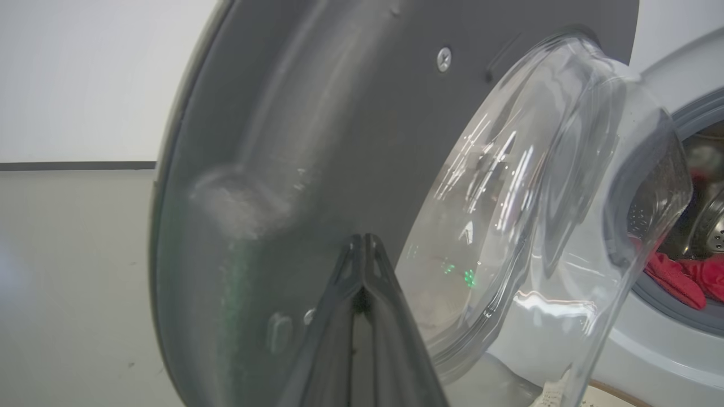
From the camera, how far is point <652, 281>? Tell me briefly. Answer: About 38.8 centimeters from the camera.
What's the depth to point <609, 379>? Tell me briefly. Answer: I'd say 41.9 centimeters.
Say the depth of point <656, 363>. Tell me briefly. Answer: Looks like 37.4 centimeters.
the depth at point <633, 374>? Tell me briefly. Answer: About 39.3 centimeters from the camera.
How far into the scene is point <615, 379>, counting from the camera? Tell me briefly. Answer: I'd estimate 41.3 centimeters.
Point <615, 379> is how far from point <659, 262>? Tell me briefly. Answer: Roughly 19.9 centimeters in a straight line.
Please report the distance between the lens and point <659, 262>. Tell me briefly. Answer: 39.4 centimeters, roughly.
